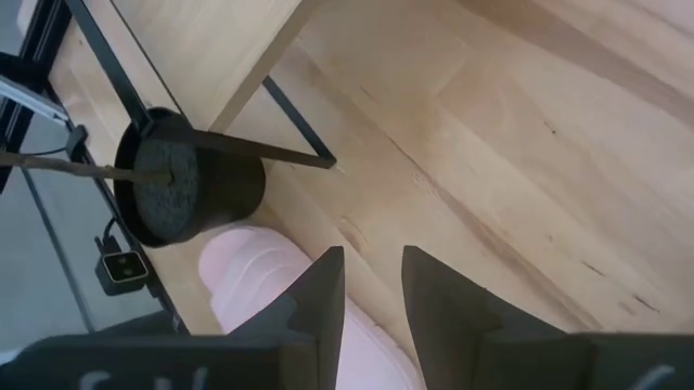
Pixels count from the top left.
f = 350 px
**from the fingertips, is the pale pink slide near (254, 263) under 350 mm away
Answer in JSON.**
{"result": true}

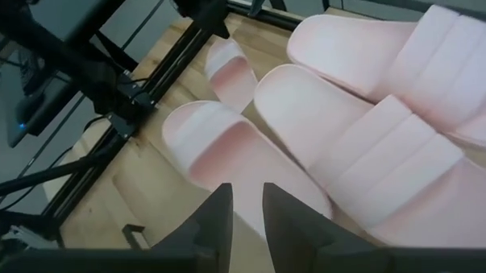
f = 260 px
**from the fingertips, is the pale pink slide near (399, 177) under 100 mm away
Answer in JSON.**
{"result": false}

